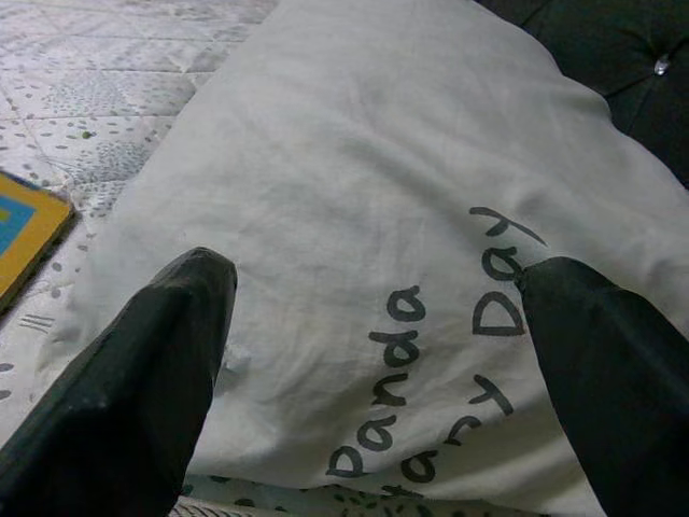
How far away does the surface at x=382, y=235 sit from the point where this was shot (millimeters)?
Roughly 178 millimeters.

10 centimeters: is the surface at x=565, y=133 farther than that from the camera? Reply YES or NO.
YES

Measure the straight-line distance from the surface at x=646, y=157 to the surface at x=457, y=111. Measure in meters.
I'd say 0.123 meters.

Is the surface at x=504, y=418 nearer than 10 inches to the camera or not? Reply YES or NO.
YES

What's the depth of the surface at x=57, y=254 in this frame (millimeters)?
Somewhere near 295 millimeters.

